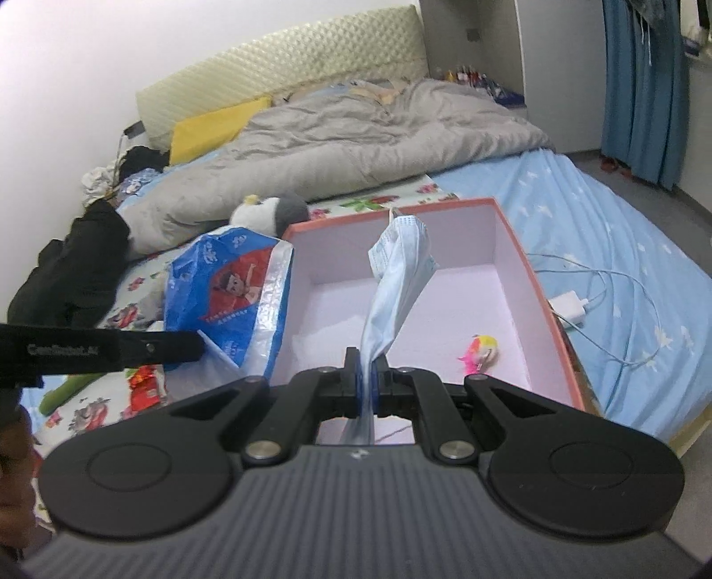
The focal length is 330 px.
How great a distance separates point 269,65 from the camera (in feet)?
5.333

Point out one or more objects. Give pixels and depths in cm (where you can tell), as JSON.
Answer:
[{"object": "face mask", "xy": [394, 276]}, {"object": "charger", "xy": [570, 307], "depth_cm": 37.0}]

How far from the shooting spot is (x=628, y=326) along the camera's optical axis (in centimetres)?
32.7

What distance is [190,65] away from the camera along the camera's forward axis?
154.2 cm

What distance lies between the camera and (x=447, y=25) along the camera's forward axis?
1.590m

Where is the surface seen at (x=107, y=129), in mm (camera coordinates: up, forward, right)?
(1013, 1614, -1770)

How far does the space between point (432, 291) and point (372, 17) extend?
185.6 cm

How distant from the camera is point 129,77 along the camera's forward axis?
147.0cm

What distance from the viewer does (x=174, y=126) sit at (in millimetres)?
1693

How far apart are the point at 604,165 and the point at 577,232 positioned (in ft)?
6.327

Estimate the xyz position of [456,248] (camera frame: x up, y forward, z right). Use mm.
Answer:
(41, 490, 144)

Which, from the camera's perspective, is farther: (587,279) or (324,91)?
(324,91)

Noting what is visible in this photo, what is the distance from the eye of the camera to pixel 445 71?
5.847ft

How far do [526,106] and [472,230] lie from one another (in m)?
1.635

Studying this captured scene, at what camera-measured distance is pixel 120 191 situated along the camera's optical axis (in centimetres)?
149.4

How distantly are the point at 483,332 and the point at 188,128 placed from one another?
1963mm

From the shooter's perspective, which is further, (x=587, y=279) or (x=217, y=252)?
(x=587, y=279)

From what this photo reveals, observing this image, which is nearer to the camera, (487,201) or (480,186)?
(487,201)
